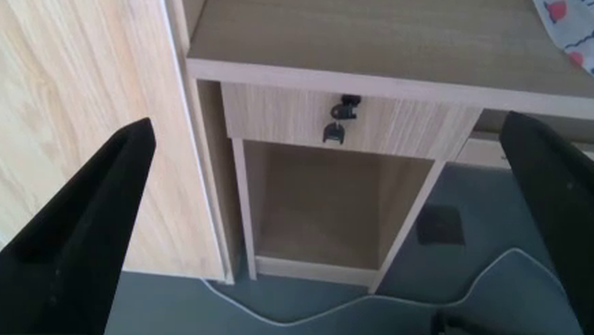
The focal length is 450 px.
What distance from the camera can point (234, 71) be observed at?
0.453 metres

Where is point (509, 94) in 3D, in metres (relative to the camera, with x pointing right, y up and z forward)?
(0.212, 0.073, 0.449)

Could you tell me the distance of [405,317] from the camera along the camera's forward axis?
1051mm

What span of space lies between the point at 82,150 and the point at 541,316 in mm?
1051

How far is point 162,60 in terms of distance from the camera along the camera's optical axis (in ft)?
1.485

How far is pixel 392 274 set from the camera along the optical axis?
3.619 feet

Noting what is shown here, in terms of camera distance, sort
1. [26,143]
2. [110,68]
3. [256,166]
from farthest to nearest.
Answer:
1. [256,166]
2. [26,143]
3. [110,68]

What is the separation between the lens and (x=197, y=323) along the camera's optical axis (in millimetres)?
1029

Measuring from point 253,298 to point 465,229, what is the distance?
1.874 feet

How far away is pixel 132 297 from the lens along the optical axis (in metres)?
1.059

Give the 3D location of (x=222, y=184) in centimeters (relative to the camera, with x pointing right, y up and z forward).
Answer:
(-12.2, -2.7, 71.3)

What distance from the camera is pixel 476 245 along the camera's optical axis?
1151mm

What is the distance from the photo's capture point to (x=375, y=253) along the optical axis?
3.226 ft

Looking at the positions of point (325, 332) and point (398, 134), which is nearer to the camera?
point (398, 134)

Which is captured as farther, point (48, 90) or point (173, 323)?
point (173, 323)

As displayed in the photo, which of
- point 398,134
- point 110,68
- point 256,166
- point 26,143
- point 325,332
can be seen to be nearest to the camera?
point 110,68

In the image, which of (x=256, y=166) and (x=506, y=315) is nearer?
(x=256, y=166)

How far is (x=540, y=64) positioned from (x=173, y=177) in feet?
1.598

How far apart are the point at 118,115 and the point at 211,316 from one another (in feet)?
2.134

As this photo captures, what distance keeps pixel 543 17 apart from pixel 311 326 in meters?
0.793

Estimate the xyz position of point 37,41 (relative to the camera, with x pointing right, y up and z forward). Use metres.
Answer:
(-0.275, 0.133, 0.451)

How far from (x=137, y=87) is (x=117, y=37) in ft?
0.233

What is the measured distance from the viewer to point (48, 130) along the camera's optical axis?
0.580 metres
